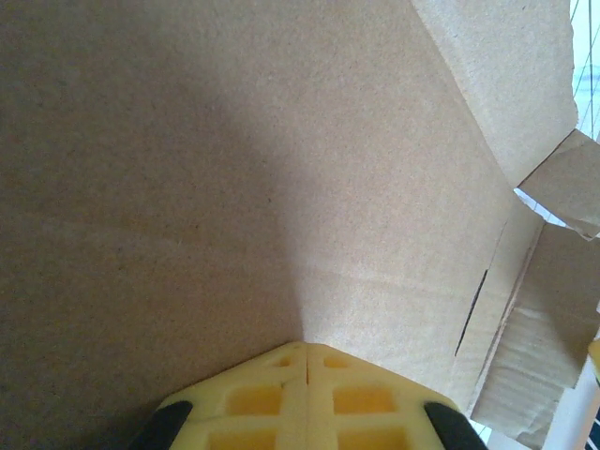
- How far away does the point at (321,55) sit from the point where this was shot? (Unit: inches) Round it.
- About 3 inches
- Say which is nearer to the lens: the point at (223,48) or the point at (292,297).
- The point at (223,48)
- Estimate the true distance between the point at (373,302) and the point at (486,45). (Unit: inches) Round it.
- About 3 inches
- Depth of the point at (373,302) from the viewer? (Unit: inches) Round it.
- About 5 inches
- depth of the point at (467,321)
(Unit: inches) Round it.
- About 9 inches
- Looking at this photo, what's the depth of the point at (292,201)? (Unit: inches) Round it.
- About 3 inches
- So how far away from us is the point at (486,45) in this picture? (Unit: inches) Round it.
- About 5 inches
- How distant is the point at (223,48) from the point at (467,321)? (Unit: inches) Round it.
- About 9 inches
